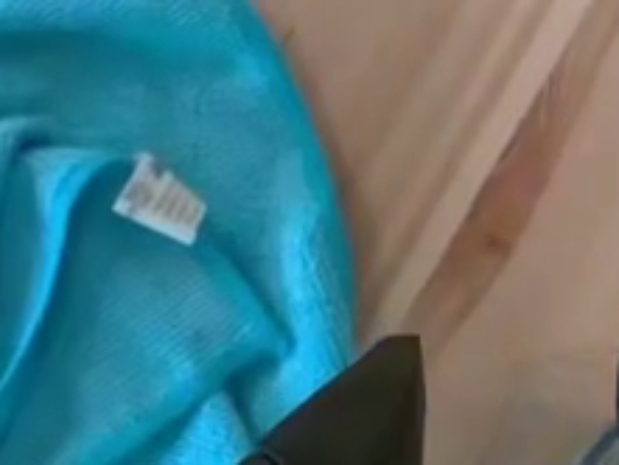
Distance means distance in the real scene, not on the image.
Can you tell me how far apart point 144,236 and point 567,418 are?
0.121m

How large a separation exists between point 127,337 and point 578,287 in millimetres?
118

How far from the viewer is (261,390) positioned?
23.4cm

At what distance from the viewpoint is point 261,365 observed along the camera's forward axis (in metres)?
0.234

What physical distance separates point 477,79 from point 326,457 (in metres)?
0.183

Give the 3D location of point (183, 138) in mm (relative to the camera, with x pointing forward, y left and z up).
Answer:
(238, 31, 24)

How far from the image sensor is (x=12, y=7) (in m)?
0.233

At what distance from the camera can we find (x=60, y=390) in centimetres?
23.1

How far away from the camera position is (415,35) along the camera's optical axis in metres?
0.242

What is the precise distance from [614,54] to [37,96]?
15.1 cm

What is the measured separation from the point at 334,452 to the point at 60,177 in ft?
0.536

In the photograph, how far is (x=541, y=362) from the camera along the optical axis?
0.241 m

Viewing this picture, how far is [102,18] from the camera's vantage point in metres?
0.232

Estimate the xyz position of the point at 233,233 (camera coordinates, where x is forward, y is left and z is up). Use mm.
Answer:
(237, 18, 0)

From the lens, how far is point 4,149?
230mm

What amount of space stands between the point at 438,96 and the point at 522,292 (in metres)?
0.058

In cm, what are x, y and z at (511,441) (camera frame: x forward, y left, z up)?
(24.1, -5.5, -5.7)

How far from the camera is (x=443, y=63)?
0.793ft
